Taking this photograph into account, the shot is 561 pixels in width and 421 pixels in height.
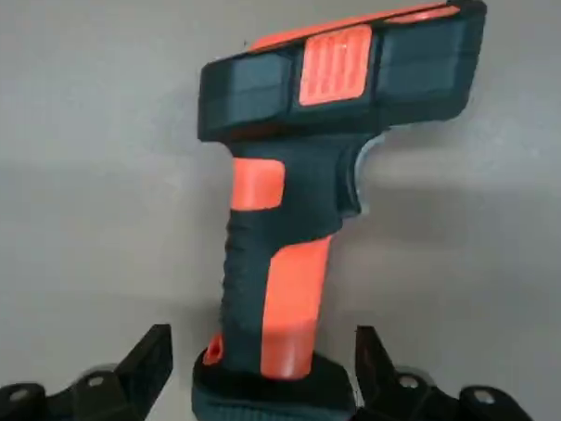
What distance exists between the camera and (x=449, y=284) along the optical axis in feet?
0.61

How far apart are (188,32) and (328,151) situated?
0.329ft

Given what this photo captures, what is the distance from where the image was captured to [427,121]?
0.12 meters

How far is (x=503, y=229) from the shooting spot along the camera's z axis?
0.593 ft

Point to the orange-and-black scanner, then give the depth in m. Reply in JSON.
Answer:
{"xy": [311, 186], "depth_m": 0.134}

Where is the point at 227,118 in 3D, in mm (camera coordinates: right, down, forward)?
(-18, -32, 126)

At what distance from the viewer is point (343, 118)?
118 millimetres

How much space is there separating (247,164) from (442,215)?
107 millimetres

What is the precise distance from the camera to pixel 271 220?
0.14 m

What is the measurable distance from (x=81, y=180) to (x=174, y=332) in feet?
0.30

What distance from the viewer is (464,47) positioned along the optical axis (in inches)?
4.19

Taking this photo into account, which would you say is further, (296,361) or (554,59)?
(554,59)

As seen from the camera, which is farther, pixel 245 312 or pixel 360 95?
pixel 245 312

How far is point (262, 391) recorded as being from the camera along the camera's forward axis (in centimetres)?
14.6

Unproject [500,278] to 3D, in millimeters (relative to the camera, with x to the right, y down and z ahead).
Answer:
(114, 35, 183)

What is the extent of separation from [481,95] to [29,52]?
0.22m

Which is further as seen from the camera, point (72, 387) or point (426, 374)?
point (426, 374)

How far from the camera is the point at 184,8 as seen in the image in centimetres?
17.4
